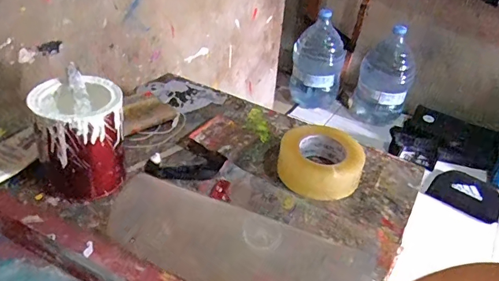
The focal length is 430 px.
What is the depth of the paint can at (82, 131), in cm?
58.6
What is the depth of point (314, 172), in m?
0.66
